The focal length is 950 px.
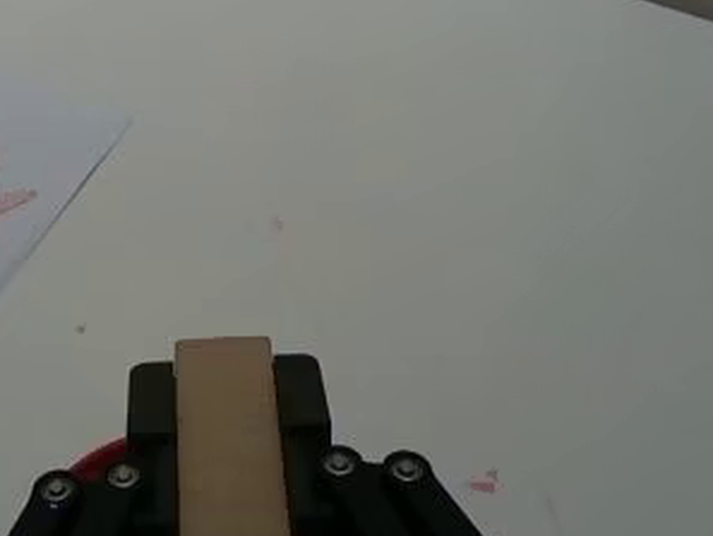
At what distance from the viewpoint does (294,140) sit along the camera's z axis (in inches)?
11.73

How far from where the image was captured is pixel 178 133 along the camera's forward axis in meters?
0.289

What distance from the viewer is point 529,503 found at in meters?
0.250

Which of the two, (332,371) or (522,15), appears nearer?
(332,371)

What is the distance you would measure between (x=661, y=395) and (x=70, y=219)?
0.170 meters

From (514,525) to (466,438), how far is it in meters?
0.023

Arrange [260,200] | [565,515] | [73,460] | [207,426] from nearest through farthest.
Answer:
[207,426] → [73,460] → [565,515] → [260,200]

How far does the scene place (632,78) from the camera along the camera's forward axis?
34.5 centimetres

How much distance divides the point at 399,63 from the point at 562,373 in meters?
0.119

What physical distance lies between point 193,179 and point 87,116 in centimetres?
4.0

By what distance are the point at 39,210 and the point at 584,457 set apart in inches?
6.34

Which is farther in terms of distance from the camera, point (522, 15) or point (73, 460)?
point (522, 15)

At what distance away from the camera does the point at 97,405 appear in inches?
9.34

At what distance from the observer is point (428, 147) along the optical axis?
30.8 centimetres

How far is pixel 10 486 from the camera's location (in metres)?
0.220

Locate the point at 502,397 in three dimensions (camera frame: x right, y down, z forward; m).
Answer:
(0.037, 0.033, 0.264)

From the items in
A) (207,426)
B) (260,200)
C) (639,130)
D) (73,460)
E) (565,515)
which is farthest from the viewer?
(639,130)

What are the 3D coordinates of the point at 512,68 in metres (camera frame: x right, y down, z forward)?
(0.054, -0.070, 0.337)

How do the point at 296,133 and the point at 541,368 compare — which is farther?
the point at 296,133

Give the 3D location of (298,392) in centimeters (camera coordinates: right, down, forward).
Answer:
(-1.0, 2.0, 15.8)

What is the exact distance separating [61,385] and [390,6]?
0.611ft

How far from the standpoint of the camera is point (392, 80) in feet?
1.053

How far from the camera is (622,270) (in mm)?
297
